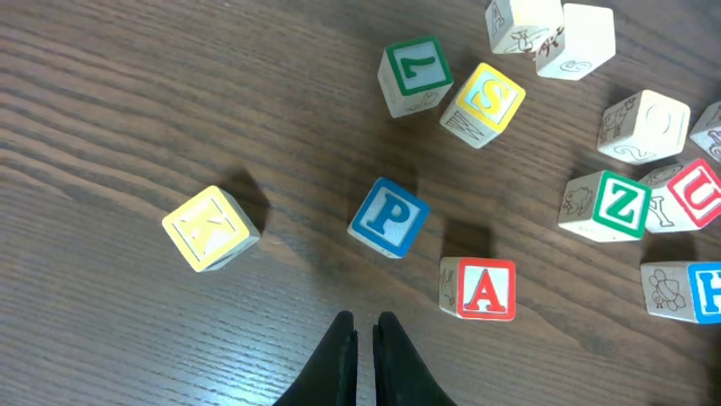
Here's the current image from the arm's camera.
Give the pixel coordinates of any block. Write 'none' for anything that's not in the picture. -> column 484, row 288
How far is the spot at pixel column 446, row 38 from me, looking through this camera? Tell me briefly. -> That's 23.0 centimetres.
